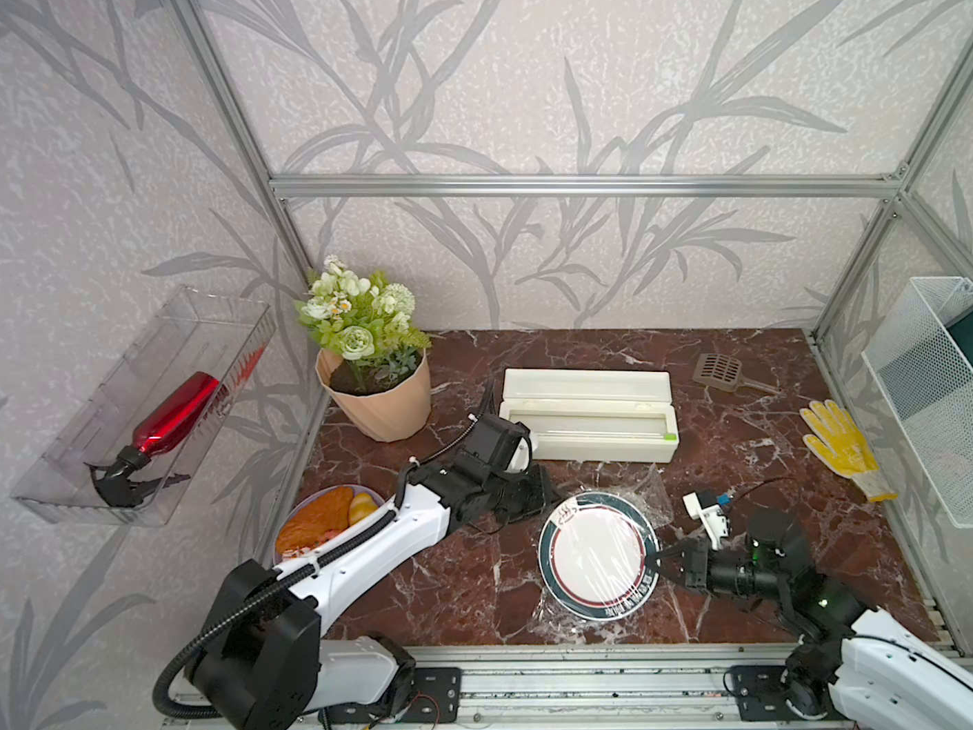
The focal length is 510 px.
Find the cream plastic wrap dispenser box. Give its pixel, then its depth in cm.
(585, 415), 97.2 cm
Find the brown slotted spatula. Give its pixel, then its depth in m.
(723, 372), 1.122 m
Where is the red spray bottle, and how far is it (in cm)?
(188, 404), 65.4 cm
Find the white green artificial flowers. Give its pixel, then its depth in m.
(360, 323), 0.854 m
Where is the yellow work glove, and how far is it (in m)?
(841, 446), 1.024 m
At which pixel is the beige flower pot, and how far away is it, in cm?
(398, 412), 93.3 cm
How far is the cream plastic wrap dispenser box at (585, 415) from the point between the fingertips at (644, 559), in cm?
30.4
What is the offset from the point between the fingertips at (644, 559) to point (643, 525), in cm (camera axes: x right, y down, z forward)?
0.1, -4.8, 1.1
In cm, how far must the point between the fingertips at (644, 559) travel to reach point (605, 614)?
9.6
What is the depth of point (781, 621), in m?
0.614
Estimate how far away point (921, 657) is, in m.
0.523
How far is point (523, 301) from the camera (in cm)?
120.8
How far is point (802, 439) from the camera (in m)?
1.039
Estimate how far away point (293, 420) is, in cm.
109.3
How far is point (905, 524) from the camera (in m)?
0.973
